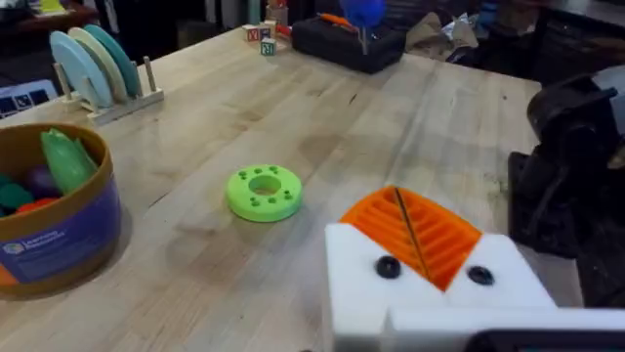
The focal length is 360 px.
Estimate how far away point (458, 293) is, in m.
0.102
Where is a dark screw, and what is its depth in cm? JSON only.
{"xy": [387, 265], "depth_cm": 11.0}
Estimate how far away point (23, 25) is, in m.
1.183
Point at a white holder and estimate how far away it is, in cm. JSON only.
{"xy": [104, 115], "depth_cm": 53.0}
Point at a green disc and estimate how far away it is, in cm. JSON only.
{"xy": [264, 191], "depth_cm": 42.9}
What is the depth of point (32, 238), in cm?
25.9
